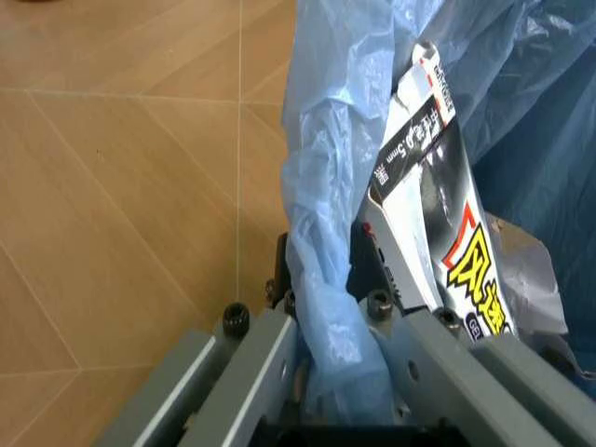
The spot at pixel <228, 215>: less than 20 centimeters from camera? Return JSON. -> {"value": false}
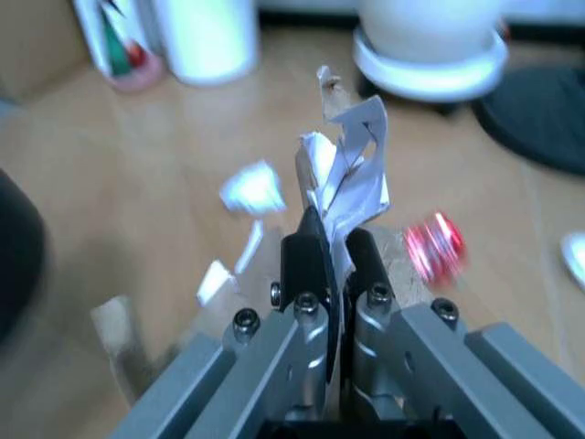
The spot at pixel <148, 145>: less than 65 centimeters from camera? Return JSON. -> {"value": false}
